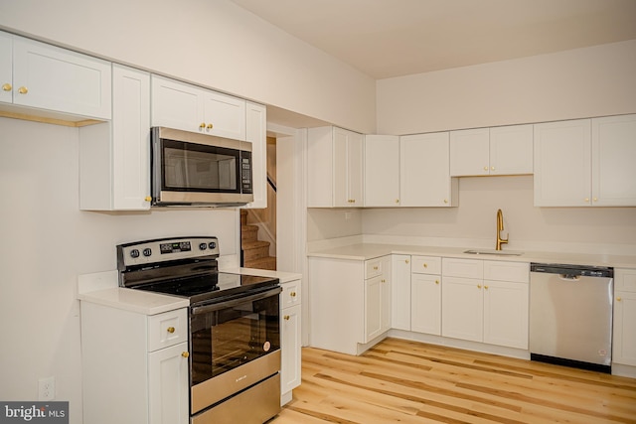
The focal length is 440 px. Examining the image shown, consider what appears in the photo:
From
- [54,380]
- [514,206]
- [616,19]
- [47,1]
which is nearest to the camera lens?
[47,1]

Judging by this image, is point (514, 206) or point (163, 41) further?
point (514, 206)

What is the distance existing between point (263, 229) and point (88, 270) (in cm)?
334

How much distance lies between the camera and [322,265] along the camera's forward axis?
4211mm

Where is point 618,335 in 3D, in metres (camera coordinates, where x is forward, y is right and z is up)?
(3.51, 2.39, -0.98)

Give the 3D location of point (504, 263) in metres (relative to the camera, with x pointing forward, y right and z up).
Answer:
(3.94, 1.66, -0.46)

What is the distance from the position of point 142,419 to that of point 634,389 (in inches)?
135

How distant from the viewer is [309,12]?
3.13 metres

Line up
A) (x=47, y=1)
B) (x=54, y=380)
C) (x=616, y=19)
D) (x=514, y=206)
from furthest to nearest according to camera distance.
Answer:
(x=514, y=206)
(x=616, y=19)
(x=54, y=380)
(x=47, y=1)

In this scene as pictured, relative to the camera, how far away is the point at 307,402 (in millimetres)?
3123

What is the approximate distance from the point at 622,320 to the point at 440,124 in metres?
2.37

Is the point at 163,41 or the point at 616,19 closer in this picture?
the point at 163,41

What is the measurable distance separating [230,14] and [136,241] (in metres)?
1.60

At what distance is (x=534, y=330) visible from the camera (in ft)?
12.6

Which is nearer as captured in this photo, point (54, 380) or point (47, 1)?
point (47, 1)

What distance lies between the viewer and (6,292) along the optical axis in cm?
214

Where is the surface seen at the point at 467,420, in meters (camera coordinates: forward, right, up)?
(2.84, 0.96, -1.34)

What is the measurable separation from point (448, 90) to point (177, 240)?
3164 millimetres

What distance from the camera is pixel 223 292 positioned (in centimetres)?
247

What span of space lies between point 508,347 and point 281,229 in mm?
2351

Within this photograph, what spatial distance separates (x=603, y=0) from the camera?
118 inches

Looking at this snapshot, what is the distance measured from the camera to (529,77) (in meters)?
4.17

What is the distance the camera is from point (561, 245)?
4180 mm
